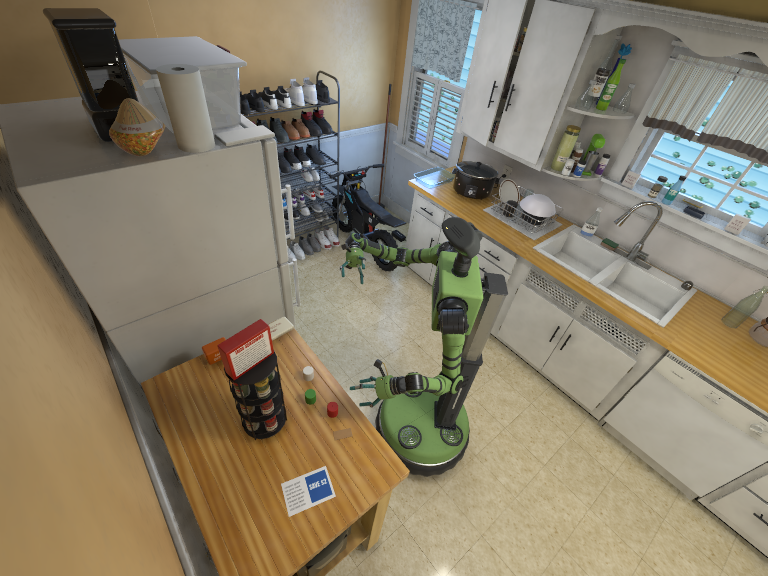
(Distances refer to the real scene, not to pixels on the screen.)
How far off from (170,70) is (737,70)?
2.460 metres

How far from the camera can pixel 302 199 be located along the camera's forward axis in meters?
3.366

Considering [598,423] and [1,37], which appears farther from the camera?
[598,423]

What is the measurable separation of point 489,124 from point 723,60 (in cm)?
118.1

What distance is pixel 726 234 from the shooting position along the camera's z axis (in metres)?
2.068

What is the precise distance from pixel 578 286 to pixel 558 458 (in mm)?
1102

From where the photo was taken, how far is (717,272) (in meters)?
2.203

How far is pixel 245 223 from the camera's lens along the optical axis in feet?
5.225

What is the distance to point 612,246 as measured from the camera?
2.497m

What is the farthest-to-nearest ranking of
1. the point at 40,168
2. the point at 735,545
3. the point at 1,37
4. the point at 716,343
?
the point at 735,545 > the point at 716,343 > the point at 1,37 > the point at 40,168

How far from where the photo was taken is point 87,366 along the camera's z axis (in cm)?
112.5

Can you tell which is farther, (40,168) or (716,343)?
(716,343)

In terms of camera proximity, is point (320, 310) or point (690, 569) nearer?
point (690, 569)

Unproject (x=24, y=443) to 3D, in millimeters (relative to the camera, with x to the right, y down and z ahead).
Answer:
(-493, 213, 515)

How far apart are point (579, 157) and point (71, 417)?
8.912 feet

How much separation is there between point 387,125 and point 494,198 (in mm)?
1489

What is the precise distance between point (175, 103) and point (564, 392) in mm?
2776

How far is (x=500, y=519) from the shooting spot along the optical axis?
2.095 m

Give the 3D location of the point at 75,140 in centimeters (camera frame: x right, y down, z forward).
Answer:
(-106.6, -51.0, 130.0)

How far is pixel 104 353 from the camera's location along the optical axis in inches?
61.06

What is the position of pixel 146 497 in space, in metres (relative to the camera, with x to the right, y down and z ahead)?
(-0.670, 0.591, 1.061)

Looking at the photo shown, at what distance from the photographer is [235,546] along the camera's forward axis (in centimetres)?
115.4

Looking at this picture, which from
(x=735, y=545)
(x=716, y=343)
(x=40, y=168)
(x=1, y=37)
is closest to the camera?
(x=40, y=168)
